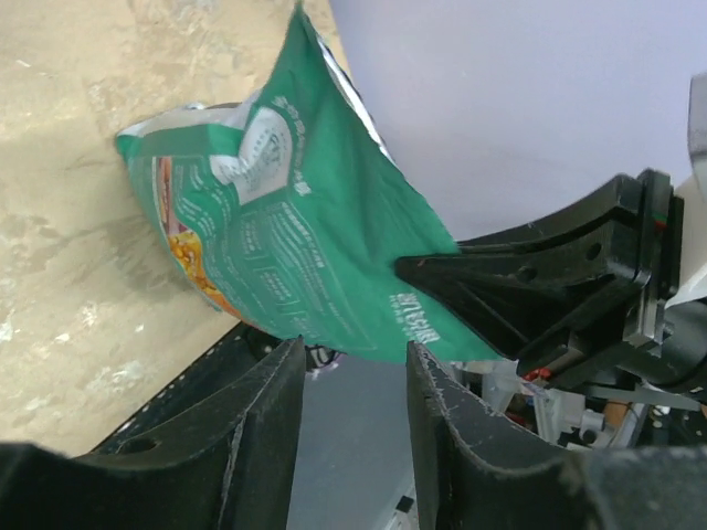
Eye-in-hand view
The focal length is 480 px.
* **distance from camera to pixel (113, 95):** 18.4 in
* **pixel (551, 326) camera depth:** 8.4 in
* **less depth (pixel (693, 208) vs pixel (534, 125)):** Pixel (693, 208)
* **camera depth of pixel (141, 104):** 19.2 in
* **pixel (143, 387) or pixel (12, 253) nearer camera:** Pixel (12, 253)
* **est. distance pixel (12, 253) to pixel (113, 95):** 6.8 in
